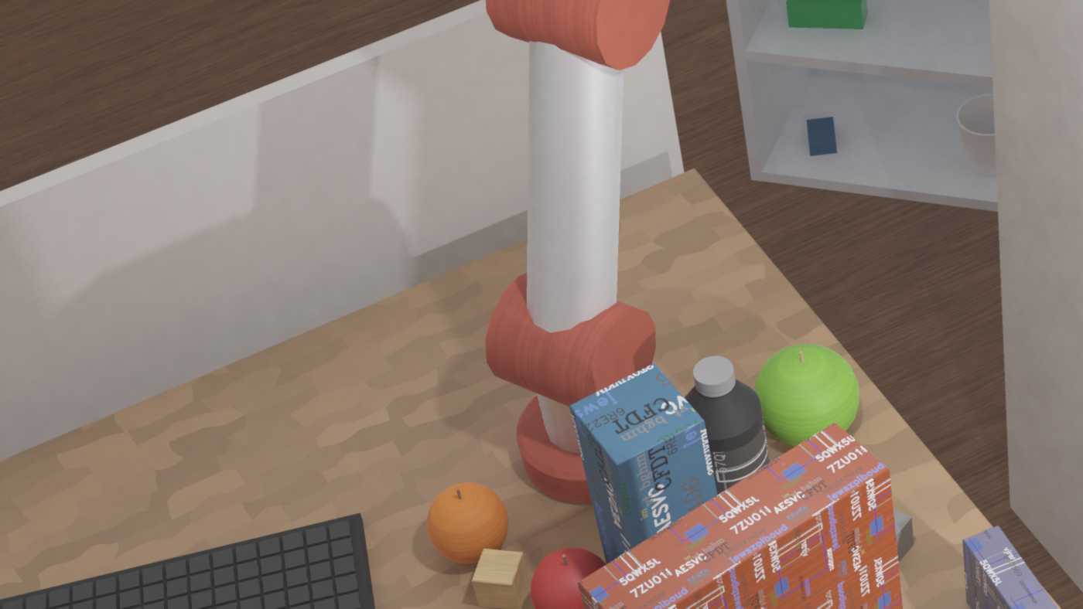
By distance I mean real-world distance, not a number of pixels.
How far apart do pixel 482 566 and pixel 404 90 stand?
457 millimetres

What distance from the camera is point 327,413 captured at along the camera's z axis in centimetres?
187.6

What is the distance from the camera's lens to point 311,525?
1.766m

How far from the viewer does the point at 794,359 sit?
1.720m

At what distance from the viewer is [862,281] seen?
112.82 inches

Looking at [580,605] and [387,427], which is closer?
[580,605]

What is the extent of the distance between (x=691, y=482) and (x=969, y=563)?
0.208 metres

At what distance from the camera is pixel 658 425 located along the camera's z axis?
1.530 m

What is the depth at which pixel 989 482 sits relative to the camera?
2.586 m

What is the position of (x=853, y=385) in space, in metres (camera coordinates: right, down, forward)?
(0.243, 0.063, 1.721)

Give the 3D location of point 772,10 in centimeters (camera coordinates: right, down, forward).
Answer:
(30.7, -39.1, 294.5)

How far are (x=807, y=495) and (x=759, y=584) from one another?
0.060m

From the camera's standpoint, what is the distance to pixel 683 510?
1572 mm

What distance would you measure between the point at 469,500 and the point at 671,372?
0.237 meters

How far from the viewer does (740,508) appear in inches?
51.62

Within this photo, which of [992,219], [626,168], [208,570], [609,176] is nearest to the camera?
[609,176]

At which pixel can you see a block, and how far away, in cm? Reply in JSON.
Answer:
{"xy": [500, 579], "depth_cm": 166.8}

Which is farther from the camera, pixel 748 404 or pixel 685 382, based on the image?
pixel 685 382
